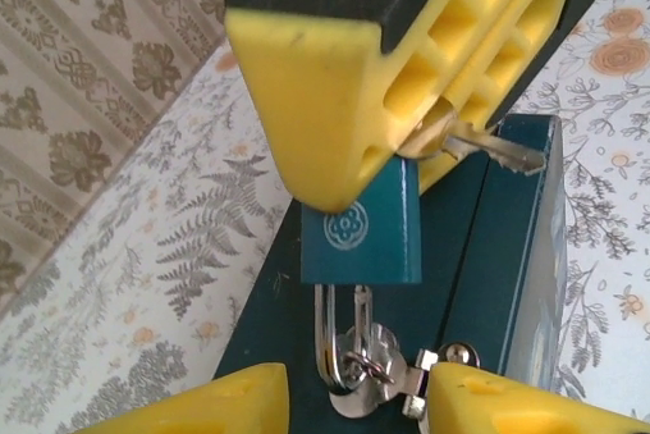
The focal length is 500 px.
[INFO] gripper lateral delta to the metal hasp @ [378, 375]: 0.006 m to the right
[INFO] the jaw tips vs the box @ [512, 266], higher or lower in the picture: lower
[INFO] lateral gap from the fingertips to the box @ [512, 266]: 0.040 m to the right
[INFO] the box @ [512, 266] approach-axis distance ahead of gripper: 0.039 m
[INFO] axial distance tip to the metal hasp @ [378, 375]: 0.019 m
